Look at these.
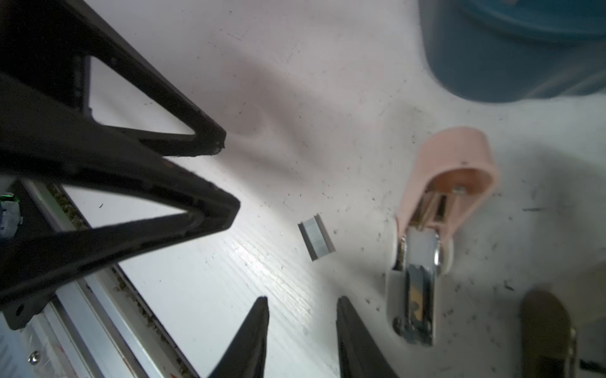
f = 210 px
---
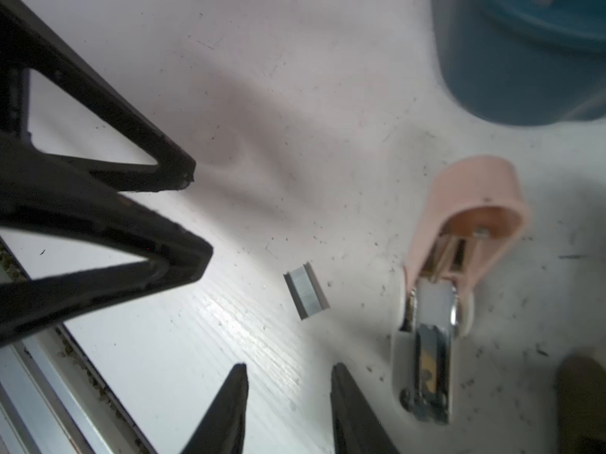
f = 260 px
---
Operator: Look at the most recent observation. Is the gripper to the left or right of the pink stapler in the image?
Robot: left
